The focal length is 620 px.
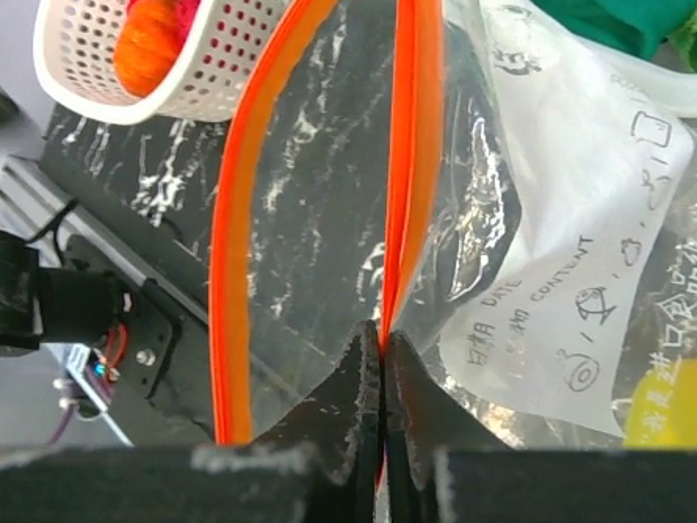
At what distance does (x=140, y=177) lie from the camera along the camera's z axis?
1.853 ft

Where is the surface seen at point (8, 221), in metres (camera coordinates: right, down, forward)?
(-0.388, -0.046, 0.724)

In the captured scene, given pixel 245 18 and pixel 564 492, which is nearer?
pixel 564 492

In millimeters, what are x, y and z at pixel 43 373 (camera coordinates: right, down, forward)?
(-301, 111, 624)

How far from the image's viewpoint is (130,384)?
20.55 inches

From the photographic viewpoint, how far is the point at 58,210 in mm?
647

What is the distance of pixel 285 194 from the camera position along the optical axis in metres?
0.44

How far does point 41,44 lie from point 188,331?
273mm

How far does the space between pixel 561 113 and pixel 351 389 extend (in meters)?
0.10

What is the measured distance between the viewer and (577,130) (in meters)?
0.16

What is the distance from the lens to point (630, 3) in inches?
9.52

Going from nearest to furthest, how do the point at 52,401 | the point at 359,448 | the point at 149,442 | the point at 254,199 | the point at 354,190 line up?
1. the point at 359,448
2. the point at 354,190
3. the point at 254,199
4. the point at 149,442
5. the point at 52,401

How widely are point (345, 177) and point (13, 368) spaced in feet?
1.53

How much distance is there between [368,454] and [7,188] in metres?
0.78

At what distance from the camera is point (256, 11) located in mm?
421

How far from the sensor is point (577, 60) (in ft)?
0.53

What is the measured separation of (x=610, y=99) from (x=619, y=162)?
0.061ft

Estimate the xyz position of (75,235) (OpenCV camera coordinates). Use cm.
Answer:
(-26.0, -2.5, 60.4)

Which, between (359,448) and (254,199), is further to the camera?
(254,199)

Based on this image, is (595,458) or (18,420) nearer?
(595,458)

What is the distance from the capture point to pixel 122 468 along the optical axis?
0.04 meters

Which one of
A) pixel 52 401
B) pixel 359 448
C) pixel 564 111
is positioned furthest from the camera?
pixel 52 401

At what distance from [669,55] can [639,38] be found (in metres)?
0.03
